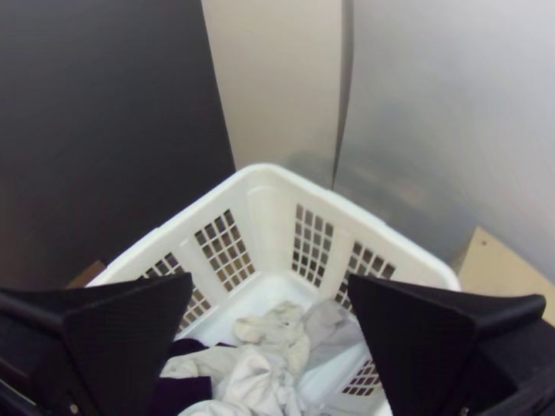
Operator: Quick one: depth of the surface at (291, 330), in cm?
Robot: 48.5 cm
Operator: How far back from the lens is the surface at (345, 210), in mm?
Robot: 389 mm
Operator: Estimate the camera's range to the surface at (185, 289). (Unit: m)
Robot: 0.095 m
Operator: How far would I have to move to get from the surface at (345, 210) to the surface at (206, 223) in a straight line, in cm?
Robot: 22.9 cm
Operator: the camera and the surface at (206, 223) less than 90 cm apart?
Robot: yes
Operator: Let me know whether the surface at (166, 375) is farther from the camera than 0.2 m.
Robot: yes
